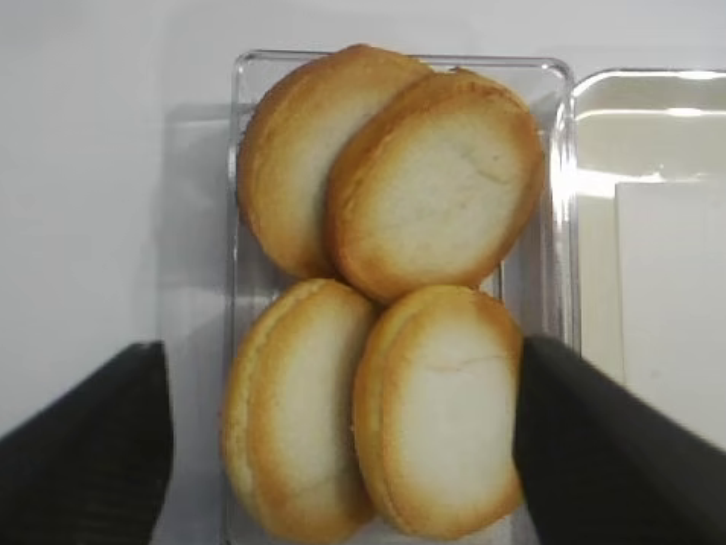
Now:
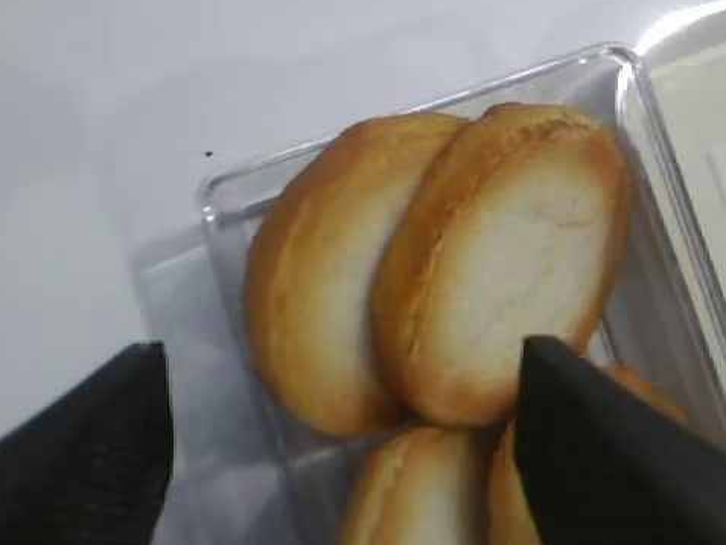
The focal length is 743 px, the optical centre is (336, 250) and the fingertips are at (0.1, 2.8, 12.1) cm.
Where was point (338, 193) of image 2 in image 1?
[332, 76]
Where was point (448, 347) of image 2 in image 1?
[374, 220]
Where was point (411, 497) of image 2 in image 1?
[316, 313]
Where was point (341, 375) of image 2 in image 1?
[295, 215]
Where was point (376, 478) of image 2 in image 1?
[295, 293]
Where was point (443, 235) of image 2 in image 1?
[394, 131]
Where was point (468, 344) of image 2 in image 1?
[389, 226]
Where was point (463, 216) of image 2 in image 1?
[411, 124]
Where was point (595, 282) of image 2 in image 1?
[499, 234]
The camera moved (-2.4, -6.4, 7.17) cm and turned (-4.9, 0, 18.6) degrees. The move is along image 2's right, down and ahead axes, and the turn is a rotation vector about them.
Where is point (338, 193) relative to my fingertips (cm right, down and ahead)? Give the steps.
In image 1: (332, 76)
Lens distortion: small
With the camera's turn undone = (332, 76) rotated by (4.9, 0, -18.6) degrees = (265, 19)
Parallax in y = 19 - 193 = -174 px
Pixels from centre = 19 - 250 = -231 px
Depth = (focal length * move down - pixels from centre * move ahead) / parallax = (743 * (-6.4) - (-231) * 7.17) / (-174) = (-4755.2 - (-1656.27)) / (-174) = -3098.93 / (-174) = 17.8 cm
Right of the camera = (x - centre x) * depth / focal length = (338 - 336) * 17.8 / 743 = 0.0 cm
Down from the camera = (y - centre y) * depth / focal length = (193 - 250) * 17.8 / 743 = -1.4 cm
Offset = (right, down, depth) - fingertips = (0.0, -1.4, 17.8) - (0.1, 2.8, 12.1) = (-0.1, -4.2, 5.7) cm
Would closing now pinch that exact spot? no
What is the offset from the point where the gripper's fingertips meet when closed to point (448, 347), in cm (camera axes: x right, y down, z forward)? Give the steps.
In image 1: (374, 220)
Lens distortion: small
With the camera's turn undone = (374, 220) rotated by (4.9, 0, -18.6) degrees = (352, 146)
Parallax in y = 146 - 347 = -201 px
Pixels from centre = 146 - 250 = -104 px
Depth = (focal length * move down - pixels from centre * move ahead) / parallax = (743 * (-6.4) - (-104) * 7.17) / (-201) = (-4755.2 - (-745.68)) / (-201) = -4009.52 / (-201) = 19.9 cm
Right of the camera = (x - centre x) * depth / focal length = (448 - 336) * 19.9 / 743 = 3.0 cm
Down from the camera = (y - centre y) * depth / focal length = (347 - 250) * 19.9 / 743 = 2.6 cm
Offset = (right, down, depth) - fingertips = (3.0, 2.6, 19.9) - (0.1, 2.8, 12.1) = (2.9, -0.2, 7.8) cm
Would closing now pinch that exact spot? no
